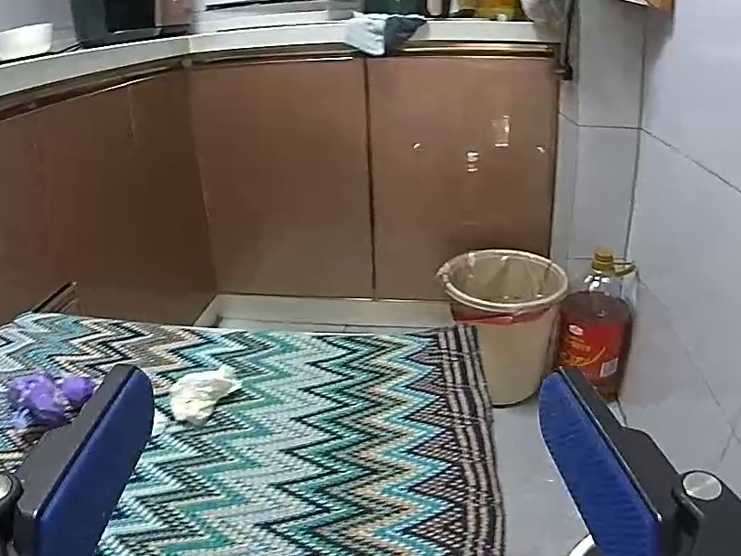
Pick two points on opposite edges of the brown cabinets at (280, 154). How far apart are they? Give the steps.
True span ~ 61.3 cm
Opposite edges: (277, 64), (287, 294)
Apparent span = sqrt((287 - 277)**2 + (294 - 64)**2) = 230 px
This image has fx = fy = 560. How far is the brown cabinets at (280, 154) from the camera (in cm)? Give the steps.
Depth = focal length * true span / apparent span = 560 * 61.3 / 230 = 149.3 cm
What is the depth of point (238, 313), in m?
1.506
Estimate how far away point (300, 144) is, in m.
1.358
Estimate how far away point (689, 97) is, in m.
0.787
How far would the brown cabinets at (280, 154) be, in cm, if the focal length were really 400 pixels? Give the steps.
Depth = focal length * true span / apparent span = 400 * 61.3 / 230 = 106.6 cm
